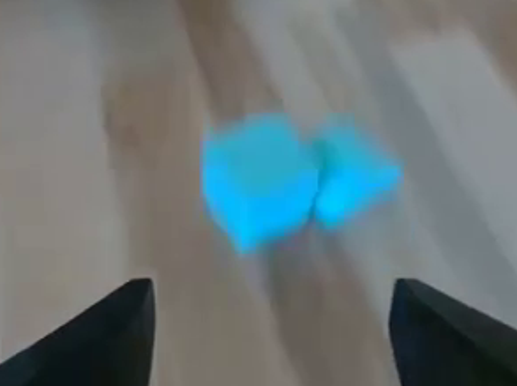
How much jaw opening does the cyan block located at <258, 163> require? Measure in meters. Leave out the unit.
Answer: 0.040
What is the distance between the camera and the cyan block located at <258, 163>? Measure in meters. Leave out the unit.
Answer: 0.191
